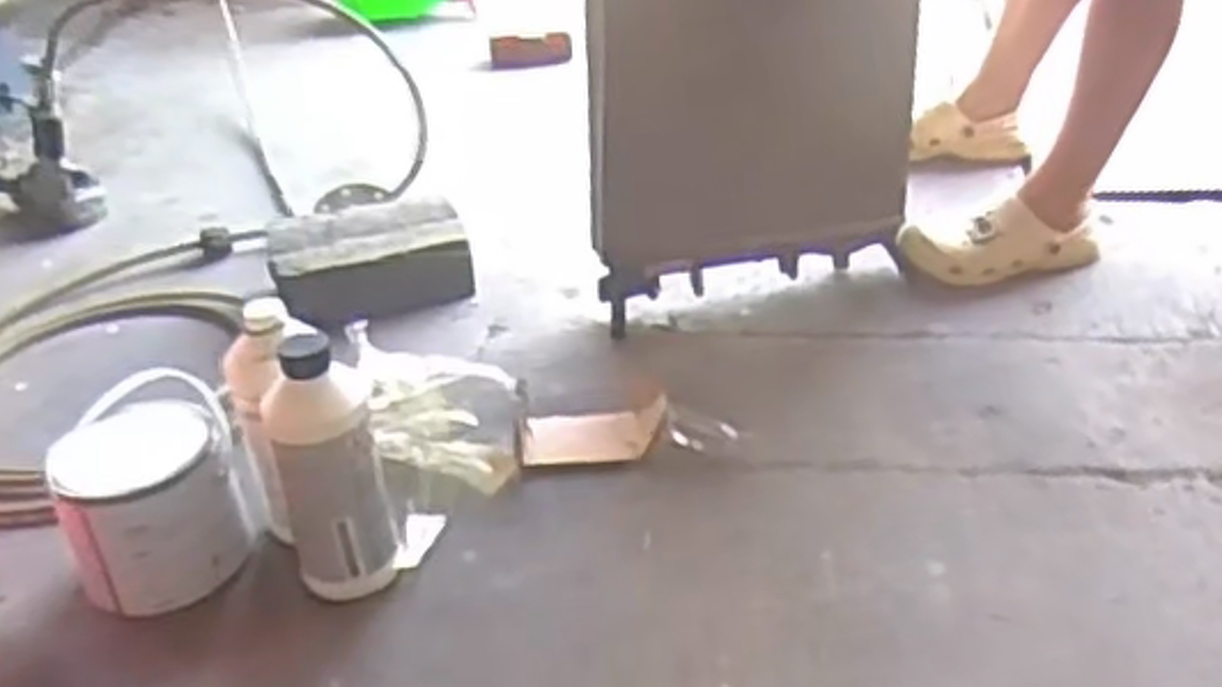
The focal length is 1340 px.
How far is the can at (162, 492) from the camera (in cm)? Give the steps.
Edges: (119, 382), (192, 604)
Physical size ≈ 21.2 cm
Size in the image = √((192 − 119)² + (604 − 382)²) = 234 px
Depth = focal length × physical size / size in the image = 1340 × 21.2 / 234 = 121.4 cm
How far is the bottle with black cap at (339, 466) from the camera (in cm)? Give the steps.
Edges: (298, 333), (353, 601)
Physical size ≈ 23.8 cm
Size in the image = √((353 − 298)² + (601 − 333)²) = 274 px
Depth = focal length × physical size / size in the image = 1340 × 23.8 / 274 = 116.4 cm
